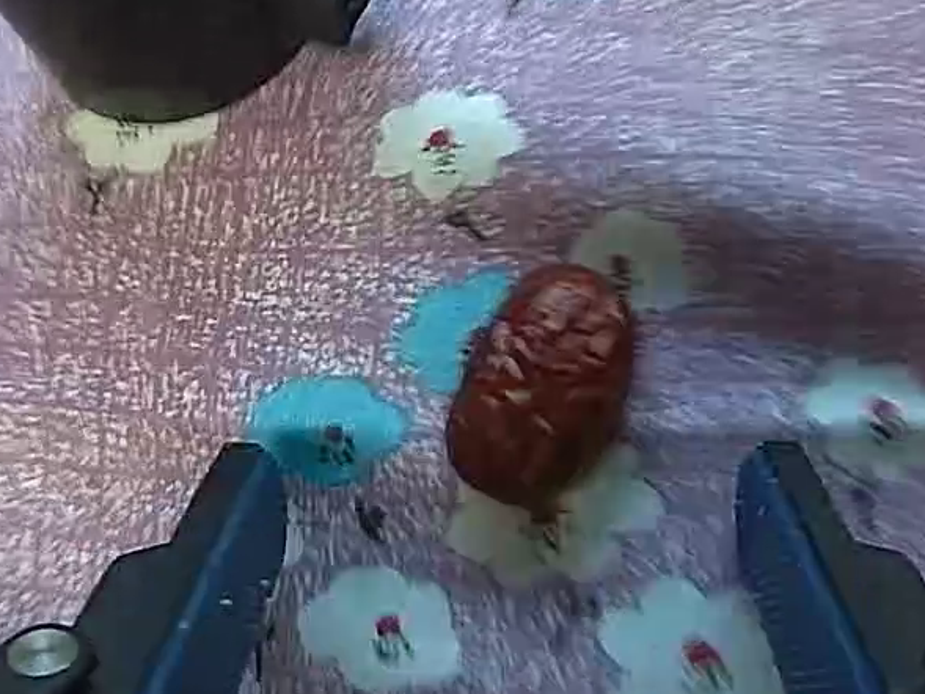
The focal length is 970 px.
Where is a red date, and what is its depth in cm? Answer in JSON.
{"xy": [552, 363], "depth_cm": 11.9}
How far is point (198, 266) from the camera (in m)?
0.14
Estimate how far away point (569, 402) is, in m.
0.12
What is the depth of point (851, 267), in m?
0.13
